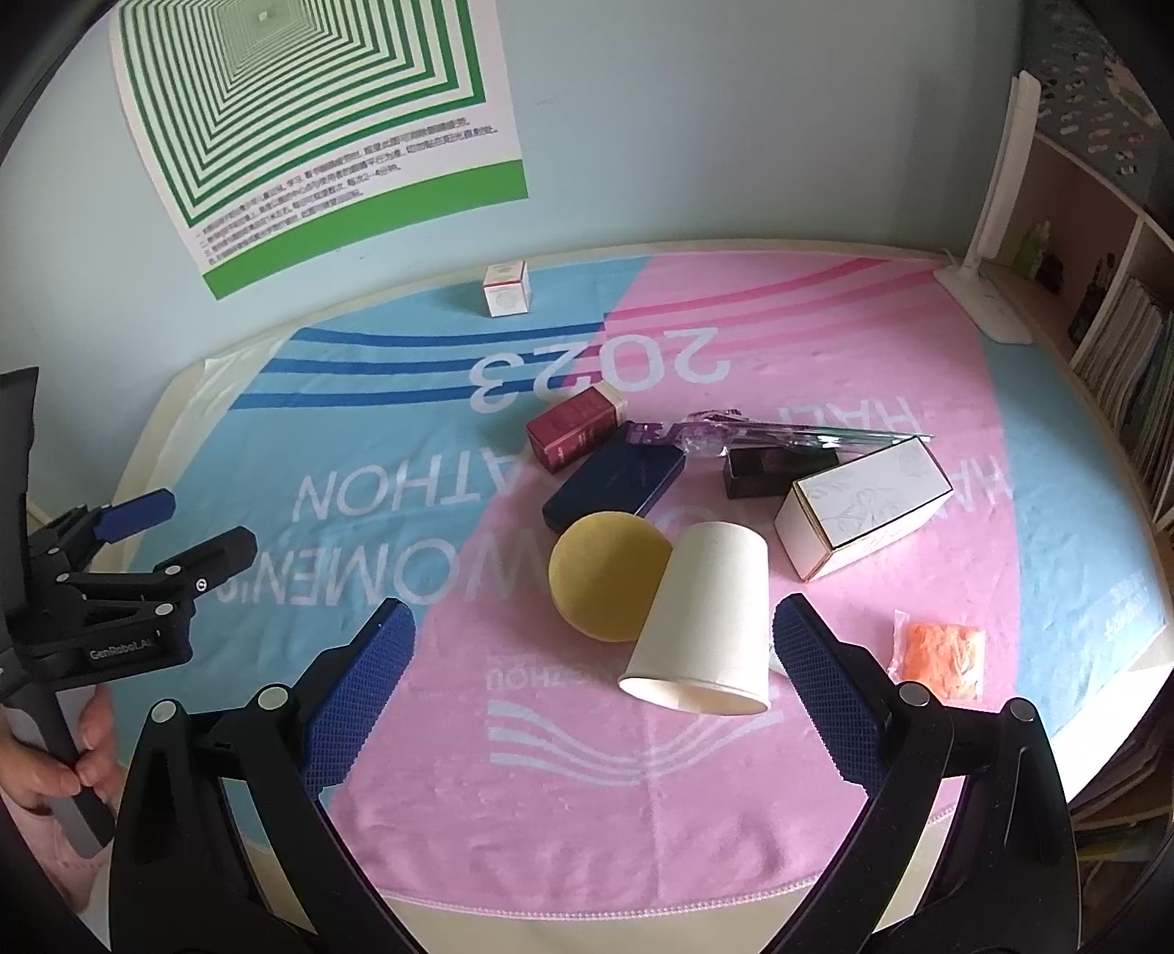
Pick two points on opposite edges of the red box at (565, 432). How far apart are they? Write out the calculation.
Real span ≈ 7.3 cm
Edges: (534, 453), (622, 396)
Apparent span = √((622 - 534)² + (453 - 396)²) = 105 px
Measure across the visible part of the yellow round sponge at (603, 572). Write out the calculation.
Real span ≈ 7.3 cm
Edges: (580, 632), (626, 513)
Apparent span = √((626 - 580)² + (632 - 513)²) = 128 px
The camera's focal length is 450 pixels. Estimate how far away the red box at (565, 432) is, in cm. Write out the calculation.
Depth = focal length · real span / apparent span = 450 · 7.3 / 105 = 31.3 cm
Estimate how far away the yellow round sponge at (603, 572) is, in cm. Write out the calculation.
Depth = focal length · real span / apparent span = 450 · 7.3 / 128 = 25.7 cm
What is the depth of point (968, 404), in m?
0.304
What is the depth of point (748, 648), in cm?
18.3
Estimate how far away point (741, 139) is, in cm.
38.6
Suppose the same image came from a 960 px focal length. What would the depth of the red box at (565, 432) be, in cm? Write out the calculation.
Depth = focal length · real span / apparent span = 960 · 7.3 / 105 = 66.7 cm
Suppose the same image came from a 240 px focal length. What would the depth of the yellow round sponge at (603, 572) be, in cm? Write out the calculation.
Depth = focal length · real span / apparent span = 240 · 7.3 / 128 = 13.7 cm
